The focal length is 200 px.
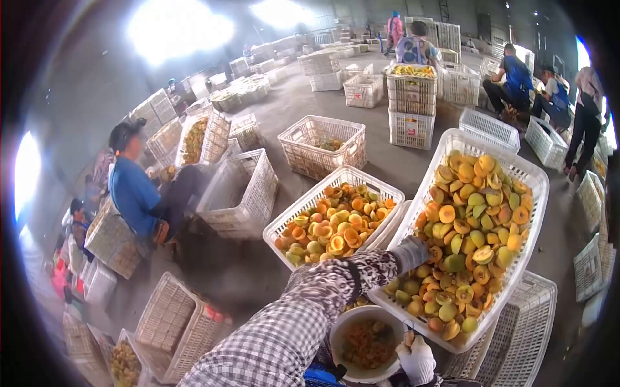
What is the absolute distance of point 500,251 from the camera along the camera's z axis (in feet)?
1.053

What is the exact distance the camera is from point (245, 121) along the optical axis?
1.844 m

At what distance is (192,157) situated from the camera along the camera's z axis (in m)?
1.337

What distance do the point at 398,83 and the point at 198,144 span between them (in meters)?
1.518

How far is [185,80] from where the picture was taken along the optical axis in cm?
348.8

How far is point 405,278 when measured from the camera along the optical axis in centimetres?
55.3

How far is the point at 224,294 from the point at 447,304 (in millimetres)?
1433

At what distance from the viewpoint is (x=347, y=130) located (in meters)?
1.290

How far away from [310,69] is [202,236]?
2.471 metres

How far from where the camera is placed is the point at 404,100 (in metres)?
1.106

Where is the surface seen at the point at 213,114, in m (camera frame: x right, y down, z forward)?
(-0.820, -0.655, 1.289)

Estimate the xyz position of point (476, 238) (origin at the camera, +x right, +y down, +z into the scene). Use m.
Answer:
(0.396, 0.100, 0.376)

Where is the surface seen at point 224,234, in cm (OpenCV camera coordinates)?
(-58.8, 22.2, 112.0)

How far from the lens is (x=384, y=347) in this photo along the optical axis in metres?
0.614

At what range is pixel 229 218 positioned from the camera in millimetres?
984

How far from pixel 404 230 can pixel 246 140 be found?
160.6 centimetres

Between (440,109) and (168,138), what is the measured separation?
9.792 feet
